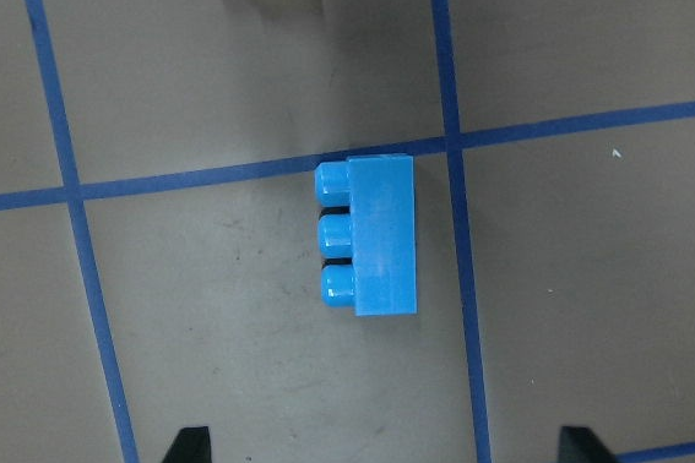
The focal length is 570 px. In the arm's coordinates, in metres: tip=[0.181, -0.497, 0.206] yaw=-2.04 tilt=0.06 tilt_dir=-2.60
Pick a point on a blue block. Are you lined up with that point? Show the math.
Blue block: pixel (374, 186)
Where the gripper would land: (351, 284)
Error right in the picture ≈ 0.014 m
Error up in the picture ≈ 0.059 m
Picture right, in the arm's axes = (cos(yaw), sin(yaw)) = (cos(-2.04), sin(-2.04)) = (-0.452, -0.892)
Picture up, in the arm's axes = (-sin(yaw), cos(yaw)) = (0.892, -0.452)
Move = error right × picture right + error up × picture up = 0.014 × (-0.452, -0.892) + 0.059 × (0.892, -0.452) = (0.046, -0.039) m
New position = tip + move = (0.181, -0.497) + (0.046, -0.039) = (0.227, -0.536) m
Length of the move = √(0.046² + (-0.039)²) = 0.060 m
Lined up (within 0.02 m)? 0.060 ≥ 0.02, so no
